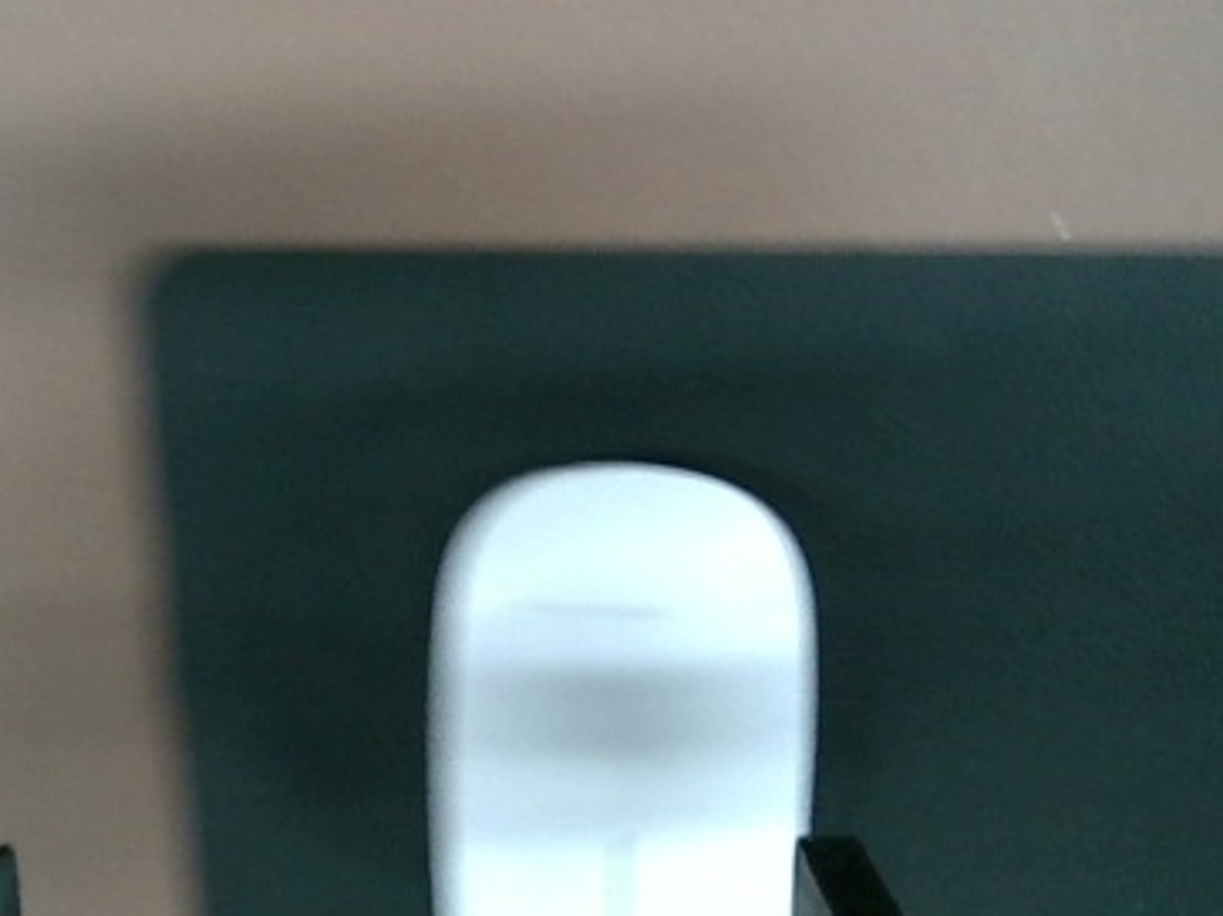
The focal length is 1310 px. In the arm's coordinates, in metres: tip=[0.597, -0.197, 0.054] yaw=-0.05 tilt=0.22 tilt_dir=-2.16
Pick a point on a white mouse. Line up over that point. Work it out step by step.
White mouse: pixel (624, 607)
Where the gripper would land: (463, 681)
Gap right in the picture: about 0.025 m
Gap up in the picture: about 0.013 m
Picture right, in the arm's axes = (cos(yaw), sin(yaw)) = (cos(-0.05), sin(-0.05)) = (0.999, -0.050)
Picture up, in the arm's axes = (-sin(yaw), cos(yaw)) = (0.050, 0.999)
Move = gap right * picture right + gap up * picture up = 0.025 * (0.999, -0.050) + 0.013 * (0.050, 0.999) = (0.026, 0.012) m
Target = tip + move = (0.597, -0.197) + (0.026, 0.012) = (0.623, -0.185) m
Length of the move = sqrt(0.026^2 + 0.012^2) = 0.029 m
Lined up before moving (within 0.02 m)? 0.029 >= 0.02, so no
